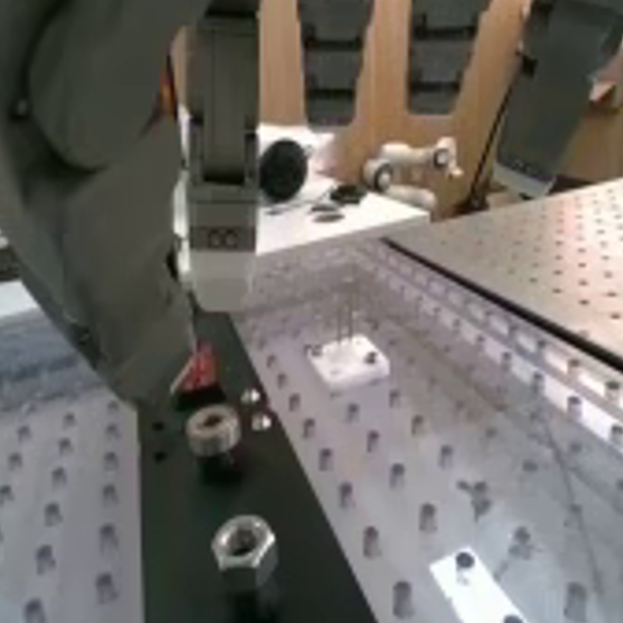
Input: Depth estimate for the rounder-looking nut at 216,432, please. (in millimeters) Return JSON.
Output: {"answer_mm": 229}
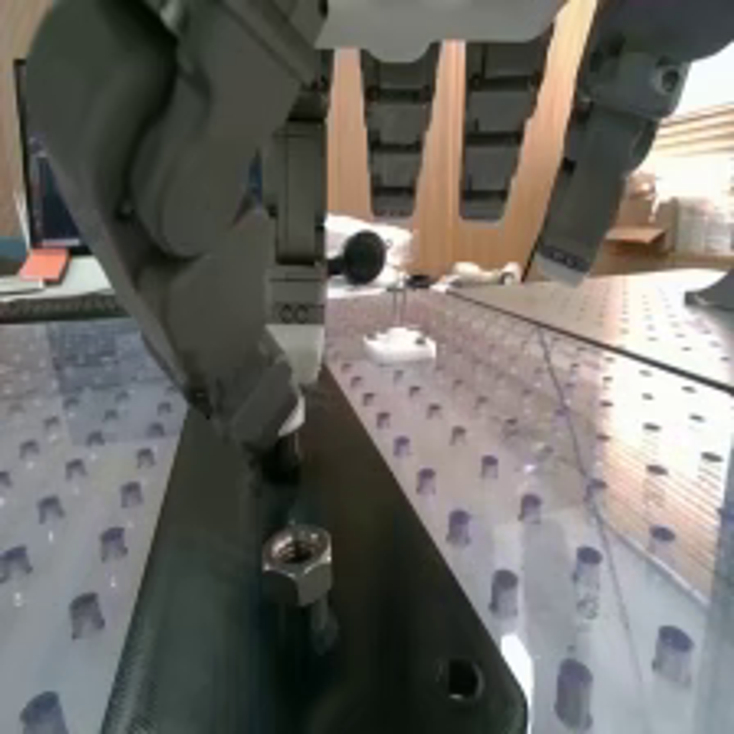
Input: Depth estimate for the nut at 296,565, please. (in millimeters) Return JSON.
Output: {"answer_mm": 82}
